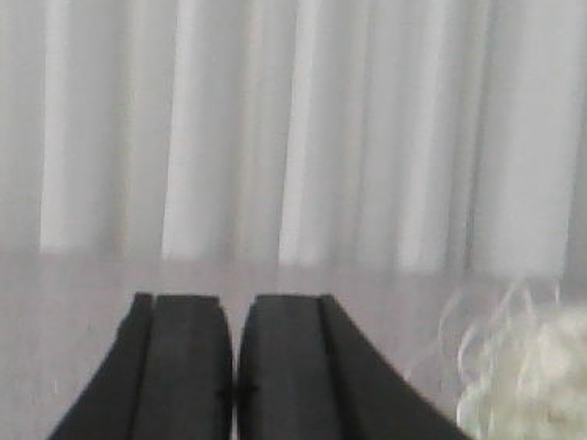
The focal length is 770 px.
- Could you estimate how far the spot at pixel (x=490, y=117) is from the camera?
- 84 cm
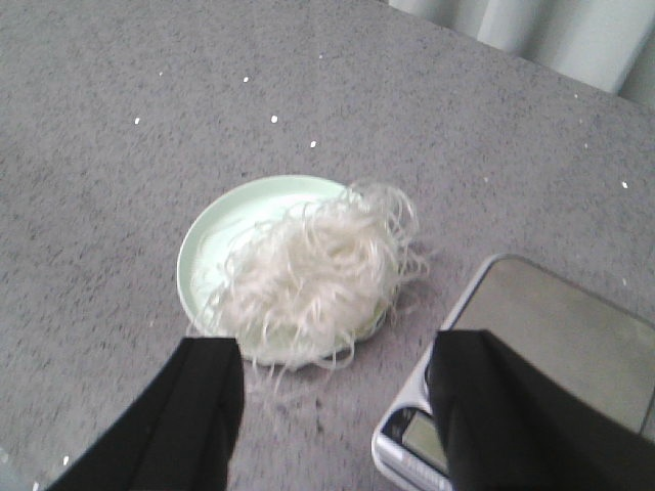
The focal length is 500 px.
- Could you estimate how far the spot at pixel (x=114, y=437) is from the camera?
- 8 cm
